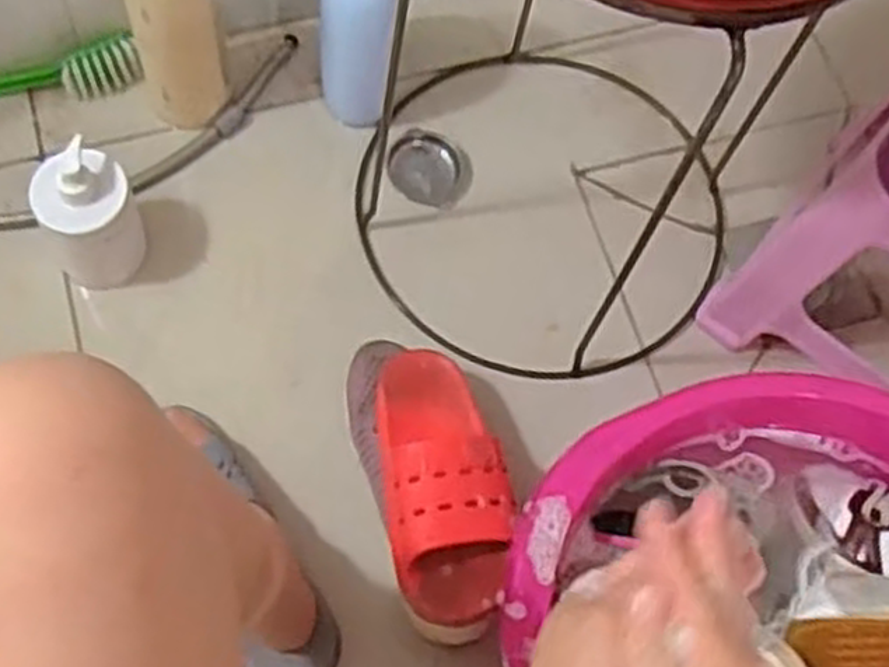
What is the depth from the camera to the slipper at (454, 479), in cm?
80.7
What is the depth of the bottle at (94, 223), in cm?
91.1
